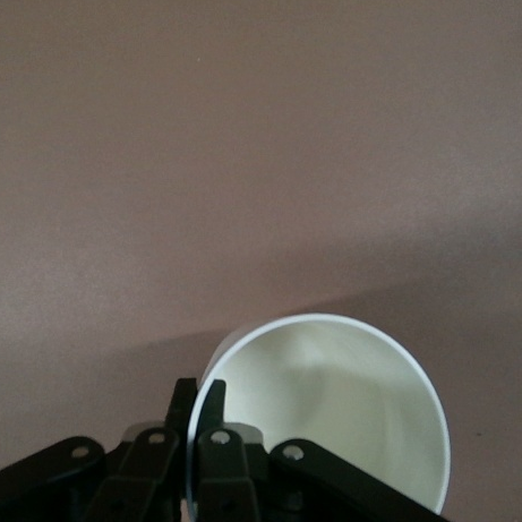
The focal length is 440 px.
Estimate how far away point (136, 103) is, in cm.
25.4
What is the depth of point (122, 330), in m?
0.247
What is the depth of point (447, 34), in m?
0.250
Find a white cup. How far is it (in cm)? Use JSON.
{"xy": [325, 379], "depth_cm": 21.2}
